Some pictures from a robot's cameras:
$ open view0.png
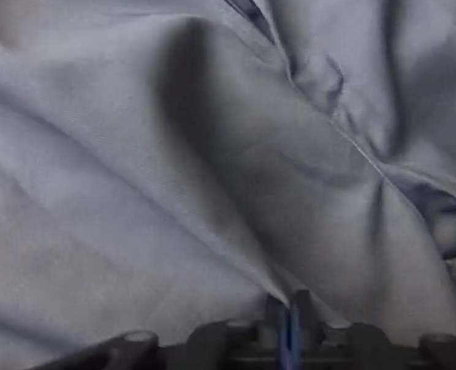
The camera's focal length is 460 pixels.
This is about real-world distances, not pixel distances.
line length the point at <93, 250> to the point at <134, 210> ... 2.2 cm
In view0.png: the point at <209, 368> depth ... 8.1 cm
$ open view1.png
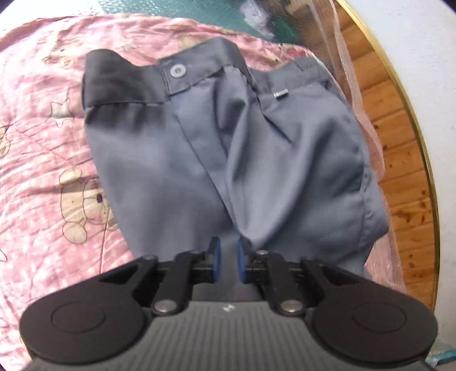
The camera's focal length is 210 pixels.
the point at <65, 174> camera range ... 12.2 cm
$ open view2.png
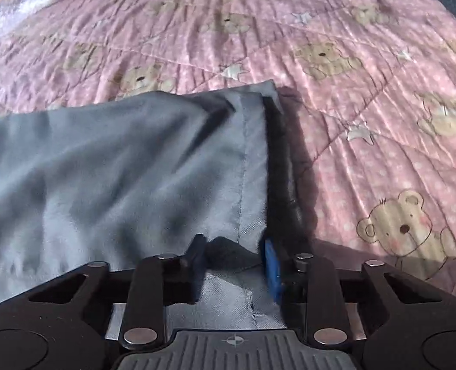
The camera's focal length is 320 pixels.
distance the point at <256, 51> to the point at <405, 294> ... 25.5 cm
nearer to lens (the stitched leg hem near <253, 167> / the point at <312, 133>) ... the stitched leg hem near <253, 167>
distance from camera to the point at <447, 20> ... 28.7 cm
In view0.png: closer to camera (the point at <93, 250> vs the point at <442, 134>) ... the point at <93, 250>
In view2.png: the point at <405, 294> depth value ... 7.4 cm
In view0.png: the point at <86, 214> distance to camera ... 16.1 cm
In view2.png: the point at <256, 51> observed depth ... 27.7 cm
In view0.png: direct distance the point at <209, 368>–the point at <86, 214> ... 9.7 cm
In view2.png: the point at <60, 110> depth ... 19.9 cm
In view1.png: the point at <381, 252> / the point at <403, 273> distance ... 17.3 cm
